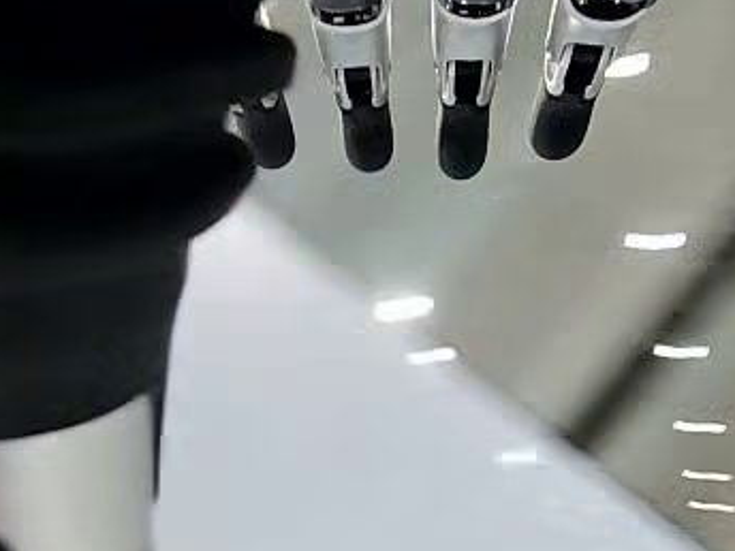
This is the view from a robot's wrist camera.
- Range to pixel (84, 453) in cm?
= 6.1
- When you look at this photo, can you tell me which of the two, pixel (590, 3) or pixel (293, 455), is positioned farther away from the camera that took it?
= pixel (293, 455)
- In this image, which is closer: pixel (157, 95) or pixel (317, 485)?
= pixel (157, 95)
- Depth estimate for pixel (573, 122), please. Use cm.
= 20.0
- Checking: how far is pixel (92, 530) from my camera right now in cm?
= 6.9
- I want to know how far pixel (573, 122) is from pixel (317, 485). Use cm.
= 68.4
